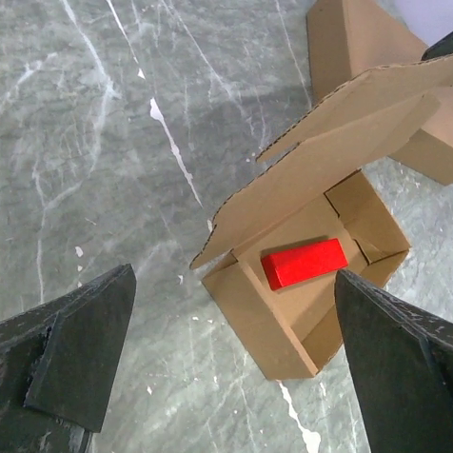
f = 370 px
<question>Imagine wiping the image blank with a sideways stroke beginning at the right border. Does the box @ (x=356, y=37) vanish ahead of the centre point? Return JSON.</question>
<answer>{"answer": "yes"}</answer>
<question>If someone accidentally deleted half the image and the part of the box @ (x=356, y=37) survived, which half went, left or right? Return JSON.</question>
<answer>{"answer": "left"}</answer>
